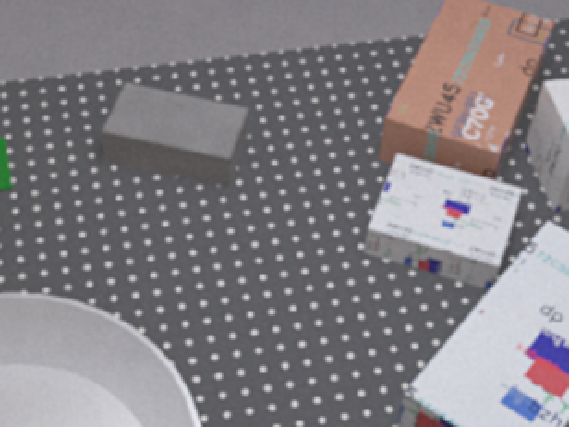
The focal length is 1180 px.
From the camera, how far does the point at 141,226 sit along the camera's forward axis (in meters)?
0.841

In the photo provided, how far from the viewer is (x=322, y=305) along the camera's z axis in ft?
2.635

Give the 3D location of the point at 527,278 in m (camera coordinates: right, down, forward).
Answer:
(0.159, 0.042, 0.773)

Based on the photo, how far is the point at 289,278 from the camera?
817mm

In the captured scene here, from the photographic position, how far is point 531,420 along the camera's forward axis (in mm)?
704

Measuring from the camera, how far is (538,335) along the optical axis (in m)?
0.744

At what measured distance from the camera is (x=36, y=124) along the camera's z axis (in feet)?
2.951

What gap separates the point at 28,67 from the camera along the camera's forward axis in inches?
76.17

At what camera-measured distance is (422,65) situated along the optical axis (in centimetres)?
89.3

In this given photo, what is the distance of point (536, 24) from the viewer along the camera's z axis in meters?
0.928
